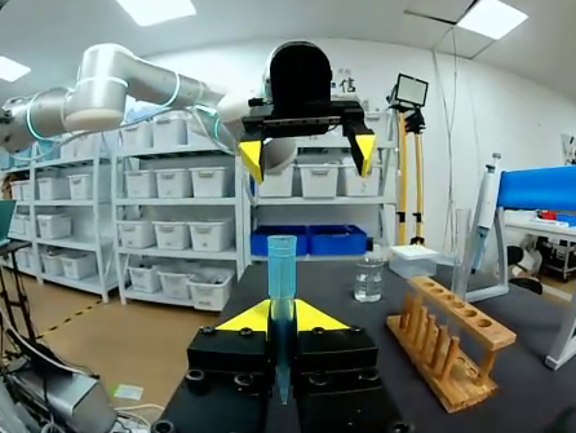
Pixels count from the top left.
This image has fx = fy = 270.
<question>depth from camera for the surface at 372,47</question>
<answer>2378 millimeters</answer>
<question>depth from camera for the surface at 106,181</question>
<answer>2315 millimeters</answer>
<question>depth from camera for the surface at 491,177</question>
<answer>399 millimeters</answer>
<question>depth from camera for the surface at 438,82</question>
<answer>2379 millimeters</answer>
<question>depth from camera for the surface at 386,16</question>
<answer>1891 millimeters</answer>
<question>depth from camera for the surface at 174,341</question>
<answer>1609 millimeters</answer>
